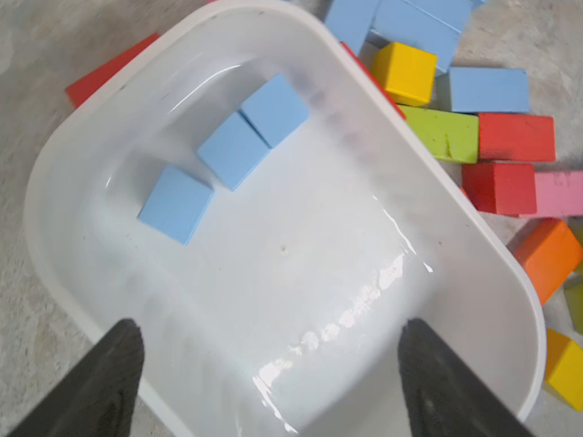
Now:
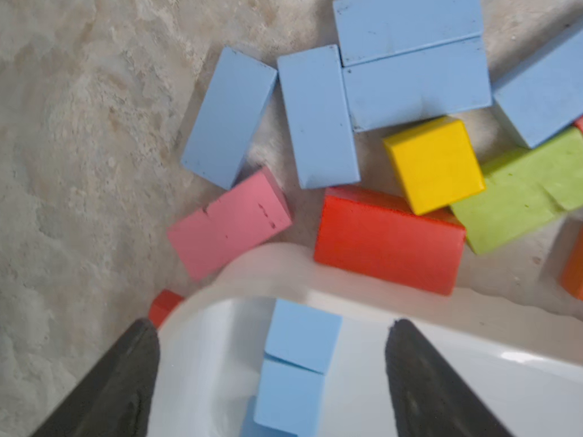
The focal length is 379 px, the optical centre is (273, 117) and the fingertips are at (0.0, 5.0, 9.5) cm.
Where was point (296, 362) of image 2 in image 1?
[255, 127]
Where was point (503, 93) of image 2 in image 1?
[454, 70]
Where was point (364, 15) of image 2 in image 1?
out of view
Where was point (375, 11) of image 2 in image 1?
out of view
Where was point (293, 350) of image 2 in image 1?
[260, 117]
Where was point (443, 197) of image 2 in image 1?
[404, 91]
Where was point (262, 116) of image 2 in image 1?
out of view
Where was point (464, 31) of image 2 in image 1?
[454, 25]
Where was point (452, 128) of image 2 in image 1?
[430, 56]
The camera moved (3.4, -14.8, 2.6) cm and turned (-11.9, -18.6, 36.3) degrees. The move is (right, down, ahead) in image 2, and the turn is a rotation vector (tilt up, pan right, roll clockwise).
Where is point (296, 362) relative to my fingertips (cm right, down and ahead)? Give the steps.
Match in image 1: (255, 127)
Lens distortion: small
Corrected for the turn = (255, 127) rotated by (11.9, 18.6, -36.3) degrees = (358, 21)
Disparity in y = 21 − 362 = -341 px
Pixels from centre = 21 − 117 = -96 px
Depth = (focal length × move down − pixels from centre × move ahead) / disparity = (379 × (-14.8) − (-96) × 2.6) / (-341) = (-5609.2 − (-249.6)) / (-341) = -5359.6 / (-341) = 15.7 cm
Right of the camera ≈ 1.0 cm
Down from the camera ≈ 9.5 cm
From the fingertips = (right, down, depth) − fingertips = (1.0, 9.5, 15.7) − (0.0, 5.0, 9.5) = (1.0, 4.5, 6.2) cm
Between the fingers? no
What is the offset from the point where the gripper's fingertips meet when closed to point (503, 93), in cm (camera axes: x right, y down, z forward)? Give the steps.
Match in image 1: (454, 70)
Lens distortion: small
Corrected for the turn = (454, 70) rotated by (11.9, 18.6, -36.3) degrees = (537, -211)
Disparity in y = -211 − 93 = -304 px
Pixels from centre = -211 − 117 = -328 px
Depth = (focal length × move down − pixels from centre × move ahead) / disparity = (379 × (-14.8) − (-328) × 2.6) / (-304) = (-5609.2 − (-852.8)) / (-304) = -4756.4 / (-304) = 15.6 cm
Right of the camera = (x − centre x) × depth / focal length = (503 − 273) × 15.6 / 379 = 9.5 cm
Down from the camera = (y − centre y) × depth / focal length = (93 − 117) × 15.6 / 379 = -1.0 cm
From the fingertips = (right, down, depth) − fingertips = (9.5, -1.0, 15.6) − (0.0, 5.0, 9.5) = (9.5, -6.0, 6.1) cm
Between the fingers? no
